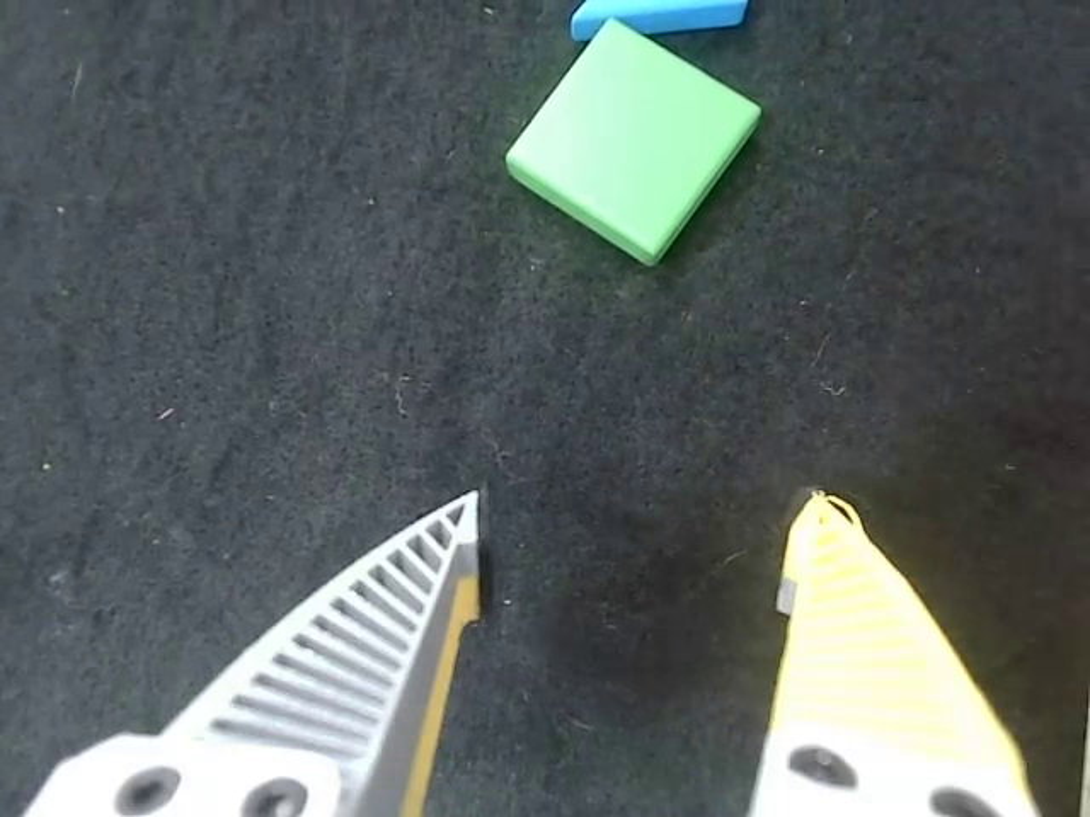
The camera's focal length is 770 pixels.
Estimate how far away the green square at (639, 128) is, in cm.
14.4
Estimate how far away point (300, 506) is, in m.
0.15
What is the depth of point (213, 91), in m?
0.17
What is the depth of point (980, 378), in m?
0.14
